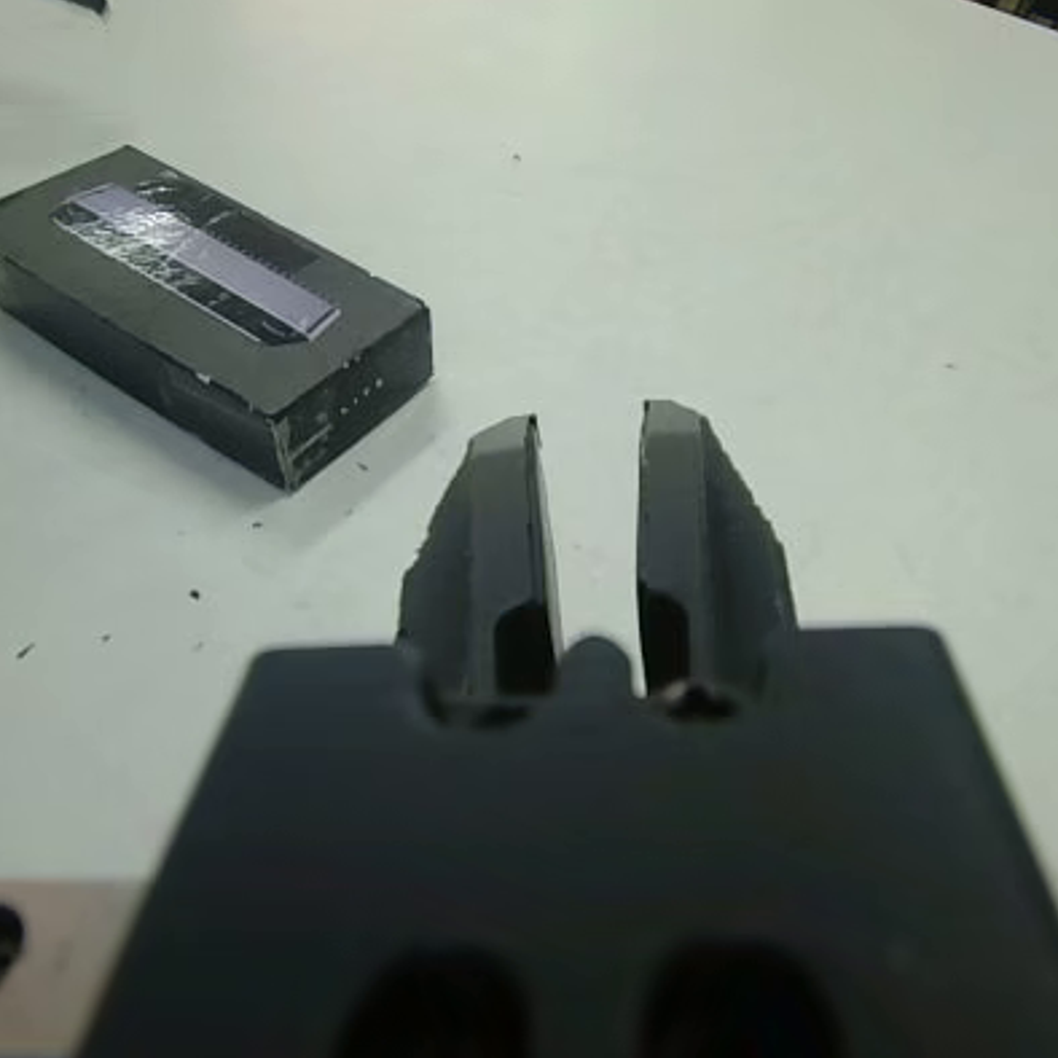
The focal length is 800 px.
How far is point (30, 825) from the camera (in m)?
0.14
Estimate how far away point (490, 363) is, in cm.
23.8
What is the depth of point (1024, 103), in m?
0.44
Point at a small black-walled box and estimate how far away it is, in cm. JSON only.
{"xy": [224, 320], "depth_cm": 19.9}
